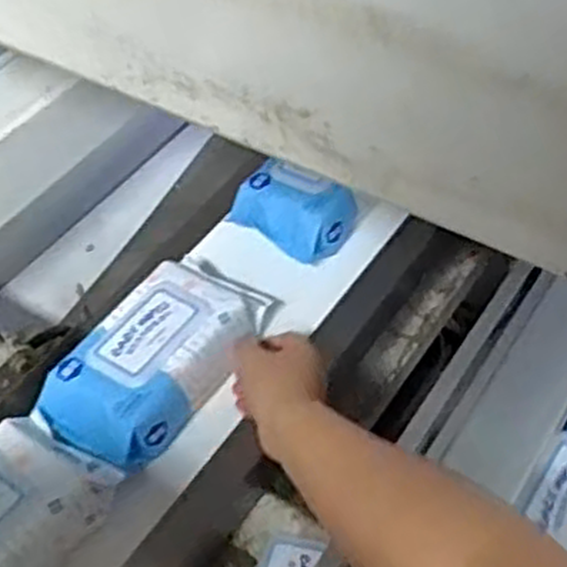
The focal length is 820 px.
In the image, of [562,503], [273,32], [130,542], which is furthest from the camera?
[130,542]

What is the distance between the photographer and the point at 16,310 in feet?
3.506

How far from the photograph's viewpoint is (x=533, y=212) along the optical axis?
0.470 ft

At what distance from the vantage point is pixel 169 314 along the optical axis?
0.688m

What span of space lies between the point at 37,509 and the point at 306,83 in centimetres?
50.7

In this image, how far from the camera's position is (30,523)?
58.8cm

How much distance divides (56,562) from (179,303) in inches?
8.61

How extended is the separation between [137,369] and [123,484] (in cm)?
8.8

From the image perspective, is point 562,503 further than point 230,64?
Yes

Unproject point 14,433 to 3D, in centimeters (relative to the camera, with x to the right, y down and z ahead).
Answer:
(-20.1, 11.3, 64.0)

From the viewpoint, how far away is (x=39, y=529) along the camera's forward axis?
59.0cm

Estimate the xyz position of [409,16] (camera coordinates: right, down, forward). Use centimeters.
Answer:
(2.0, -4.3, 13.0)

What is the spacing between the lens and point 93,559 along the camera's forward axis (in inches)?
24.29

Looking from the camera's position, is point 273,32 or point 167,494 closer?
point 273,32

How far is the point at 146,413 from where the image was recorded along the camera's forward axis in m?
0.642

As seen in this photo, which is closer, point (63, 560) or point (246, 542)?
point (63, 560)

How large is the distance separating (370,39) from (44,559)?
0.543 metres

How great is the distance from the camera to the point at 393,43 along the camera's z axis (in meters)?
0.137

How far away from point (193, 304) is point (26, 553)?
0.742ft

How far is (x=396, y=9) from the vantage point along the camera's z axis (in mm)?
131

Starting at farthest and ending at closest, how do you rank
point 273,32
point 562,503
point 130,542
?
point 130,542, point 562,503, point 273,32

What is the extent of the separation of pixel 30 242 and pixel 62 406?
20.02 inches

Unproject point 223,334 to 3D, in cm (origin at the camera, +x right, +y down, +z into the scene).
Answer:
(-4.9, 4.3, 68.2)
